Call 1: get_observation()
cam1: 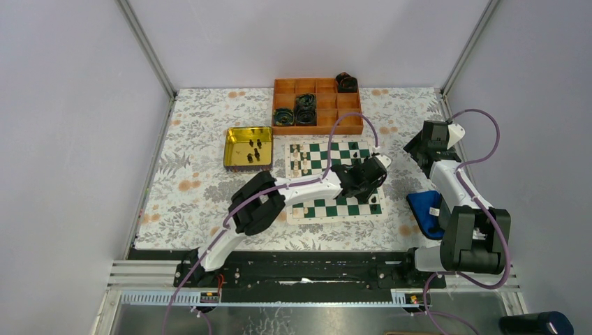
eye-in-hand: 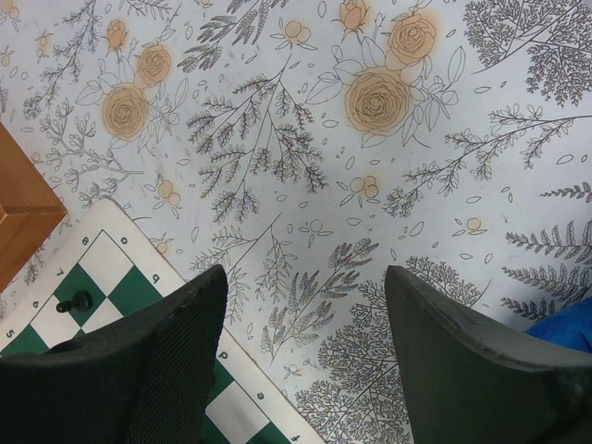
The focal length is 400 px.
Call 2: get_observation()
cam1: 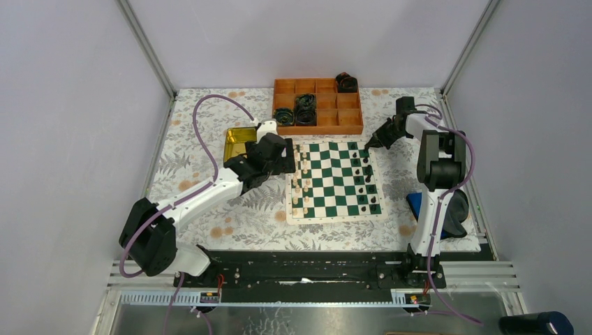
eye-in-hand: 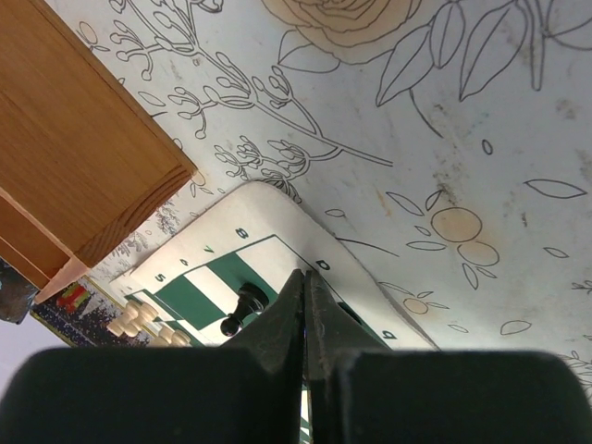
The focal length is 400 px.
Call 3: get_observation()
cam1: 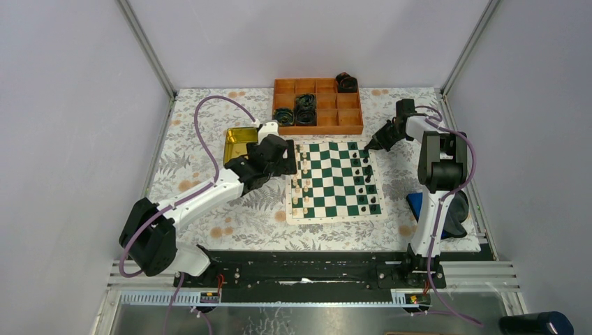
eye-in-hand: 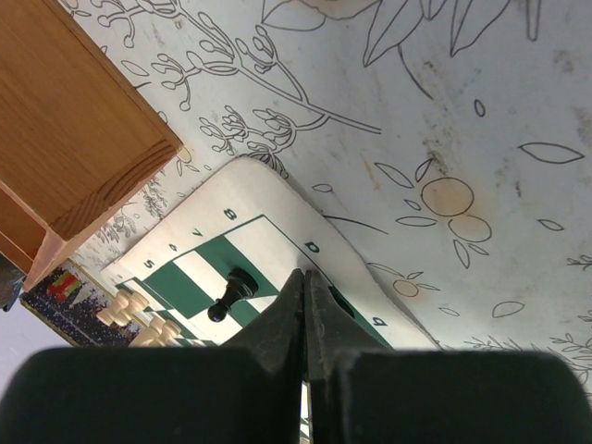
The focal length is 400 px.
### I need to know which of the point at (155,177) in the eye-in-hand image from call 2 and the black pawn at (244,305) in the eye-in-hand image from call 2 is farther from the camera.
the black pawn at (244,305) in the eye-in-hand image from call 2

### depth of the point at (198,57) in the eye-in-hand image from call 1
roughly 27.4 cm

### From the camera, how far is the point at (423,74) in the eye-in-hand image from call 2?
roughly 7.4 cm

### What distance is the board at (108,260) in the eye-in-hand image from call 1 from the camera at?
roughly 30.5 cm

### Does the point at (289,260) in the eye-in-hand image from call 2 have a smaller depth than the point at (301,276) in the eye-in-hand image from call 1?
yep

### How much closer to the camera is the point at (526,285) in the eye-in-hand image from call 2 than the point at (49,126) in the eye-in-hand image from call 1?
22.0 cm

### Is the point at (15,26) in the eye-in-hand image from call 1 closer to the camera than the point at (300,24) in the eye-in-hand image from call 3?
nope

